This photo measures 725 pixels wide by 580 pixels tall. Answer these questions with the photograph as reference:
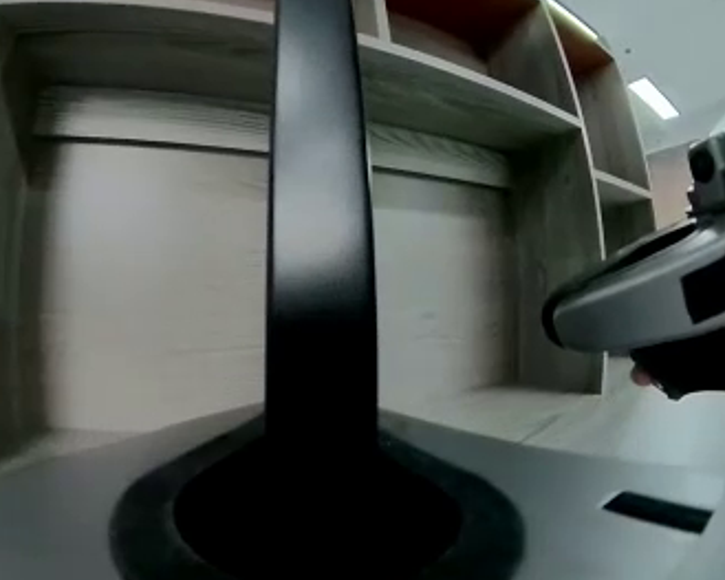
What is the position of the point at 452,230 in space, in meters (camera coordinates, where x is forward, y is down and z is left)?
(0.447, -0.078, -0.123)

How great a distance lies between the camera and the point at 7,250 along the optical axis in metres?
0.19

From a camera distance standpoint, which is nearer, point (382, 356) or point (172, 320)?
point (172, 320)

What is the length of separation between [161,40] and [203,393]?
324 millimetres

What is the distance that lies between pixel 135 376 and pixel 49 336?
9.2cm

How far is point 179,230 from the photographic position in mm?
287

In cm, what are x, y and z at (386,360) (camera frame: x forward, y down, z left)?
(39.8, 8.3, -2.9)

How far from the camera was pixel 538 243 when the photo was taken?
47.4 centimetres

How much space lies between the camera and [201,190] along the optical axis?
295mm

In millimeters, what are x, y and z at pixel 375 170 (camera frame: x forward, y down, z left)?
(390, -144, -19)

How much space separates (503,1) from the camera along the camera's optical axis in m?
0.39

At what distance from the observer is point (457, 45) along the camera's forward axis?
18.78 inches

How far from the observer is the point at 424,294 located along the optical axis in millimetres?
424

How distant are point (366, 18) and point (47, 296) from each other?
0.40 metres

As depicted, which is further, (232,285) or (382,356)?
(382,356)

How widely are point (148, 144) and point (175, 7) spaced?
147 millimetres

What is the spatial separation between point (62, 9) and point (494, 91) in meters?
0.40

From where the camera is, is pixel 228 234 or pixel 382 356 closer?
pixel 228 234

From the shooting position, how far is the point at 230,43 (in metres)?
0.21

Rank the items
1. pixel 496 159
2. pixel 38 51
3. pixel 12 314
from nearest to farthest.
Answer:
1. pixel 38 51
2. pixel 12 314
3. pixel 496 159

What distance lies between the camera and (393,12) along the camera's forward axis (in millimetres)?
415

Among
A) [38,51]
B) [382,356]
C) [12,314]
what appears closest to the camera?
[38,51]

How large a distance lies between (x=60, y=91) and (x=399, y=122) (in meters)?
0.38
